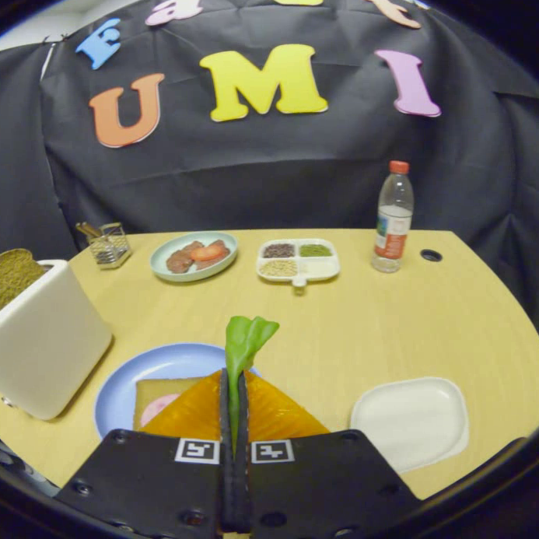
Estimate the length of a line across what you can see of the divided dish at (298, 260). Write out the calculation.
True size ≈ 16.8 cm
Opposite edges: (255, 265), (339, 260)
Size in pixels = √((339 - 255)² + (265 - 260)²) = 84 px
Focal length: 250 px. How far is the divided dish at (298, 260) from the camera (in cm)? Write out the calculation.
Distance from the camera = focal length · true size / size in pixels = 250 · 16.8 / 84 = 50.0 cm
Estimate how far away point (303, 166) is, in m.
0.677
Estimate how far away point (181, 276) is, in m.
0.477
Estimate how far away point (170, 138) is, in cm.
69.7
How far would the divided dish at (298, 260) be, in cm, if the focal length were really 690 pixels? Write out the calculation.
Distance from the camera = focal length · true size / size in pixels = 690 · 16.8 / 84 = 138.0 cm
